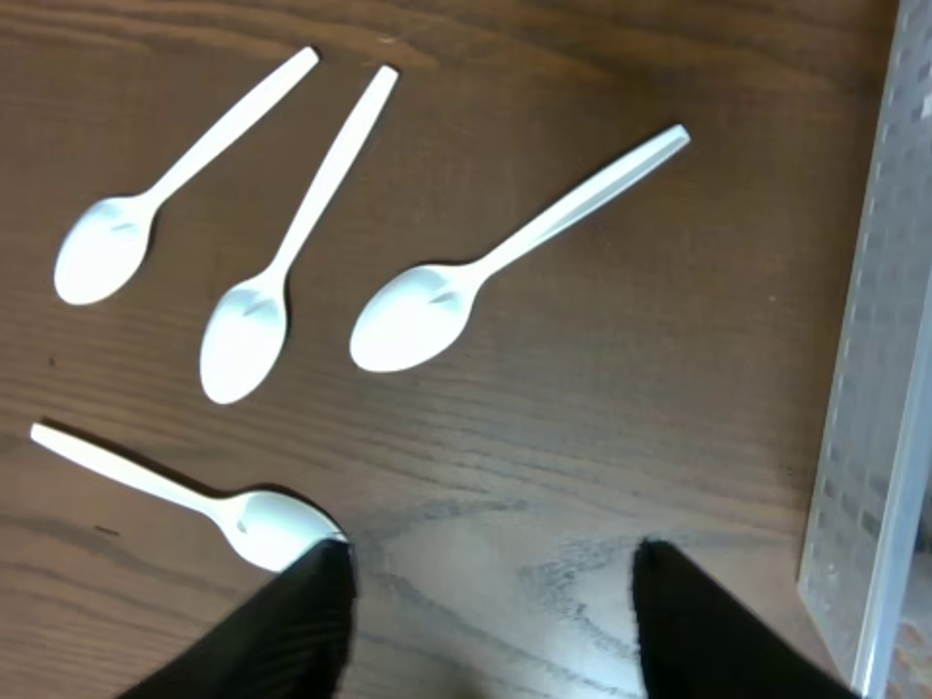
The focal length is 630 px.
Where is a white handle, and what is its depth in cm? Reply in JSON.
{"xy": [280, 80], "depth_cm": 27.6}
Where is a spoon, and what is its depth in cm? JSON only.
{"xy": [414, 317], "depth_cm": 27.4}
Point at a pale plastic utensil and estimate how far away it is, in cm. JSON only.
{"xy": [245, 331], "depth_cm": 28.6}
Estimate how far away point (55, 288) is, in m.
0.301
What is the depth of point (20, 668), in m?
0.321
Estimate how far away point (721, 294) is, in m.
0.257
